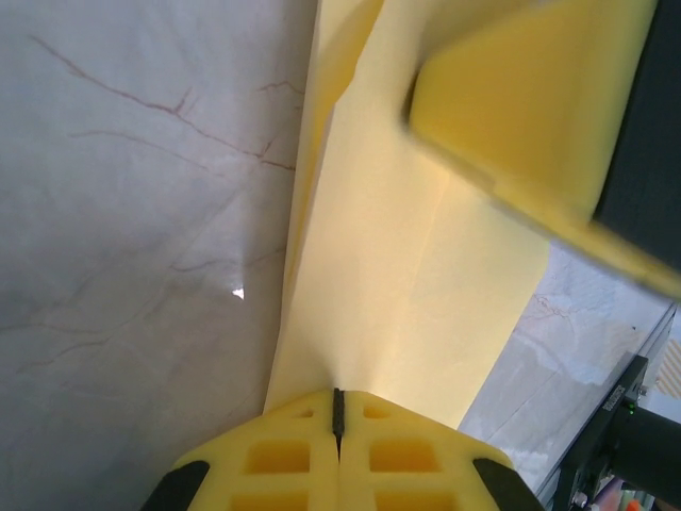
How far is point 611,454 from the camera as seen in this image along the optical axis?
0.333m

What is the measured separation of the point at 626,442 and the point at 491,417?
0.250 meters

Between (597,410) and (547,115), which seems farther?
(597,410)

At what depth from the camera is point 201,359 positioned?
6.8cm

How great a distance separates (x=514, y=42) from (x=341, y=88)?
29 millimetres

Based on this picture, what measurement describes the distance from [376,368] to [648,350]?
19.78 inches

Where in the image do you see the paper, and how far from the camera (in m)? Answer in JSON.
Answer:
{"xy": [426, 277], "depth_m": 0.106}

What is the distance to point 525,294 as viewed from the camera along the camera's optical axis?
0.160 meters

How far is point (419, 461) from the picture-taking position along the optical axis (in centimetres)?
7.0

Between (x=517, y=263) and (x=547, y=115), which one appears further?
(x=517, y=263)

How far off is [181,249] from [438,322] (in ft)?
0.260

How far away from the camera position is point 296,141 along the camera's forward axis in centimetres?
7.0

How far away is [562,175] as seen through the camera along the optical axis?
0.061 metres

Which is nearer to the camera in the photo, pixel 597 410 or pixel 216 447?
pixel 216 447

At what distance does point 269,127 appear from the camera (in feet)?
0.216

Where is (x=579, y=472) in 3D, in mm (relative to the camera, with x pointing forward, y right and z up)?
(298, 177, -155)

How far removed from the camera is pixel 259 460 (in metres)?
0.069

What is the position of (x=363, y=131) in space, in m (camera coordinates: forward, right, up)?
(0.078, 0.005, 0.023)
